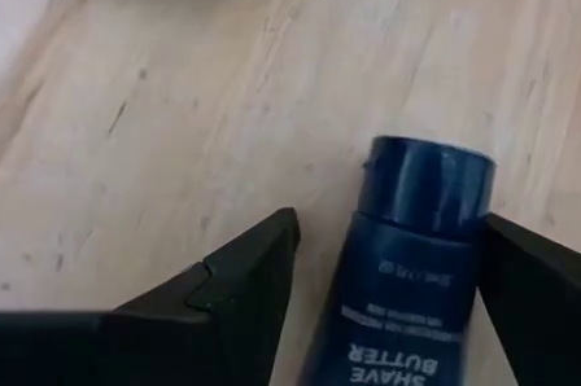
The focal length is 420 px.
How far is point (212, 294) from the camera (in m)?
0.063
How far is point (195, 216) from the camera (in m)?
0.100
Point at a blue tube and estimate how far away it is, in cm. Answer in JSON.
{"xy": [409, 259], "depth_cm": 8.1}
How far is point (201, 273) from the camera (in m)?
0.070
